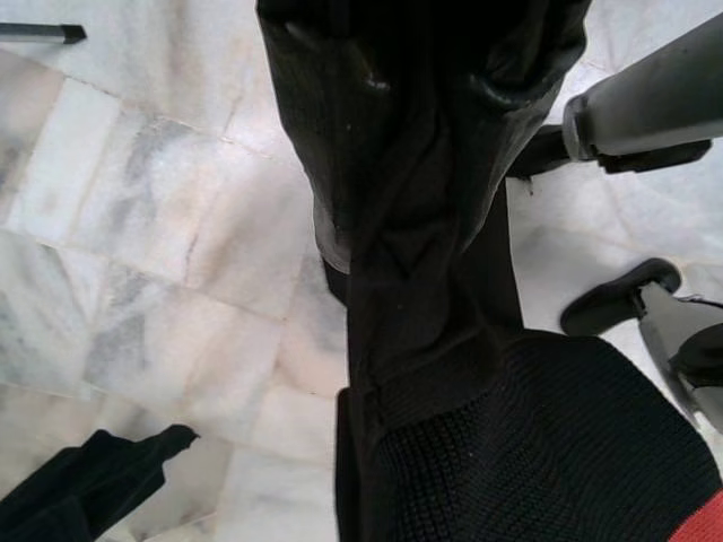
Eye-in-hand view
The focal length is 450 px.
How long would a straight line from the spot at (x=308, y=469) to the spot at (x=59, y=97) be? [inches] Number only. 31.5
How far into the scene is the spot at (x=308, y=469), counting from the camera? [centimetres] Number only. 85.8
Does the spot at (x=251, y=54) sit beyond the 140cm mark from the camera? Nope.
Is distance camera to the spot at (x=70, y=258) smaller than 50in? Yep.
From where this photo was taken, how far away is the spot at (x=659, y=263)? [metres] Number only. 0.653
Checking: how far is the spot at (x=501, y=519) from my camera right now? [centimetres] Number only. 8.9
